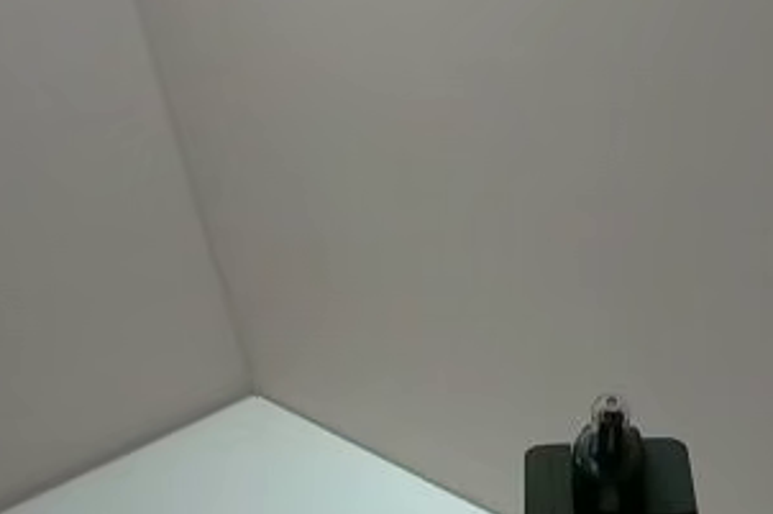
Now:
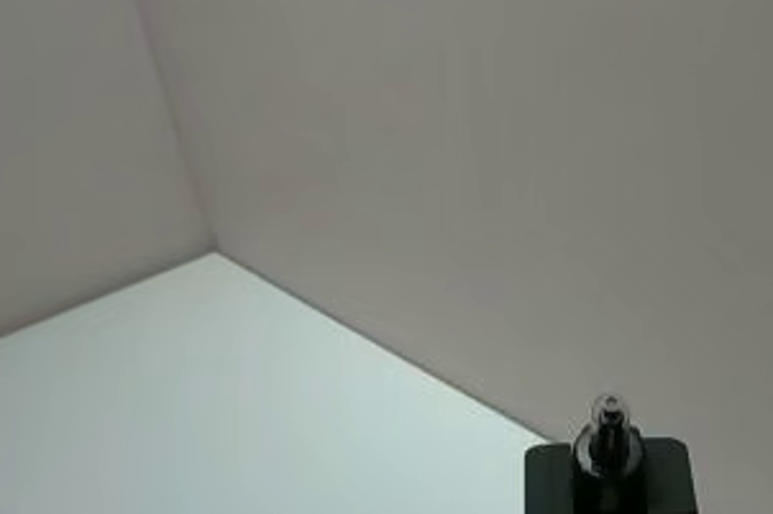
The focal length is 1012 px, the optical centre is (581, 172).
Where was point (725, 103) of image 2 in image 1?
[720, 241]
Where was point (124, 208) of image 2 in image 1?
[163, 354]
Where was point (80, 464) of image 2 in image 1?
out of view
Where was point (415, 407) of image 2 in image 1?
out of view
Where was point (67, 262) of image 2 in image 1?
[111, 408]
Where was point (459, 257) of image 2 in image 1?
[487, 386]
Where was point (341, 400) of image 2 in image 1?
out of view
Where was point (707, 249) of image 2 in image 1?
[713, 368]
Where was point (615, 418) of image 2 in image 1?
on the gripper
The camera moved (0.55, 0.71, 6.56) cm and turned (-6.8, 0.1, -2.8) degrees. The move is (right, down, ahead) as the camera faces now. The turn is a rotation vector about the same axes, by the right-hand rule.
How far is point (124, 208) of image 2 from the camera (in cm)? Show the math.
Match in image 1: (163, 354)
Lens distortion: small
With the camera's turn undone = (163, 354) rotated by (6.8, -0.1, 2.8) degrees = (161, 212)
Disparity in x = 161 − 124 = 37 px
Pixels from centre = 161 − 581 = -420 px
Depth = (focal length × move right − pixels from centre × move ahead) / disparity = (1012 × 0.55 − (-420) × 6.56) / 37 = (556.6 − (-2755.2)) / 37 = 3311.8 / 37 = 89.5 cm
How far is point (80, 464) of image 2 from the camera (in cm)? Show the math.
Match in image 1: out of view, so can't triangulate
Depth ≈ 63.2 cm
